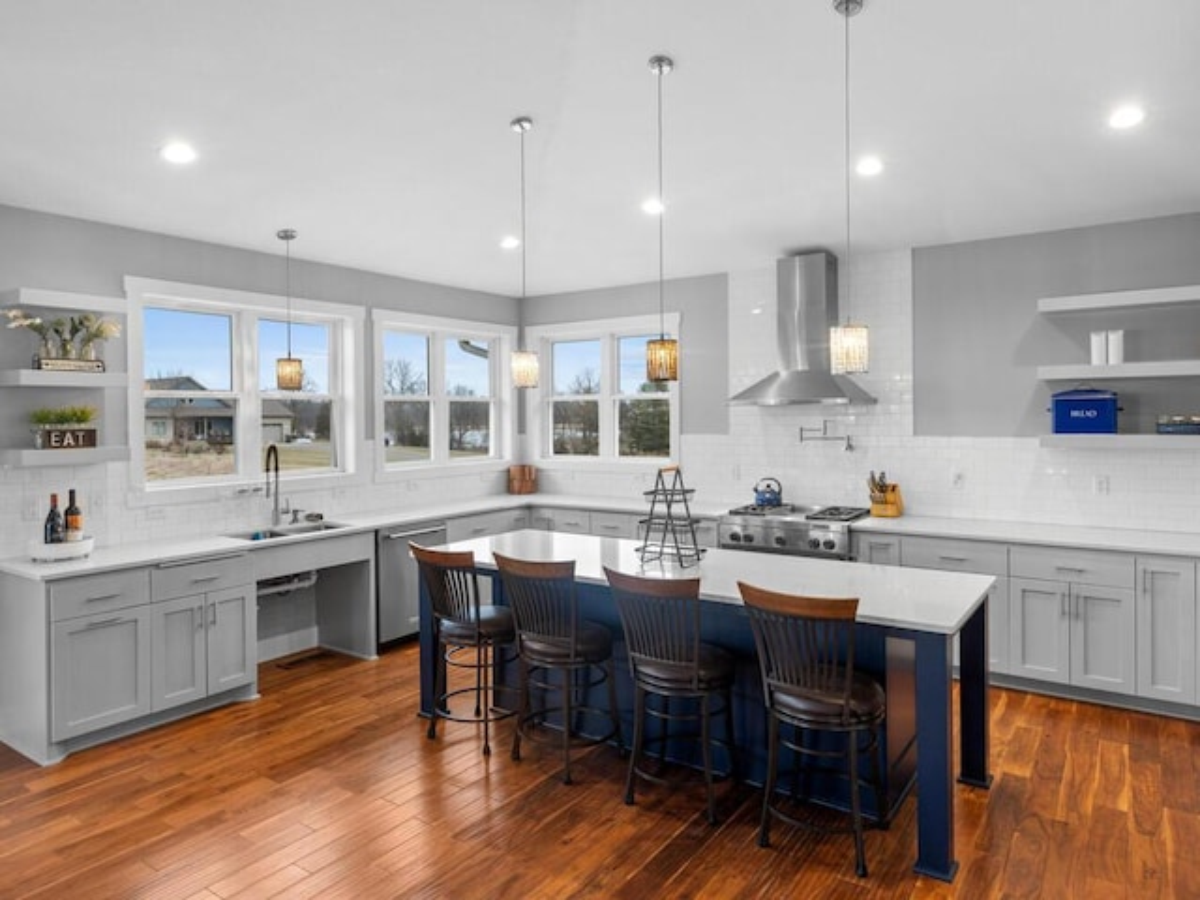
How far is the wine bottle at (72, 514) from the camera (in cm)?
407.8
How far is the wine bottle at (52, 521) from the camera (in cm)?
403.9
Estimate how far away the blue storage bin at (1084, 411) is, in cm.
470.7
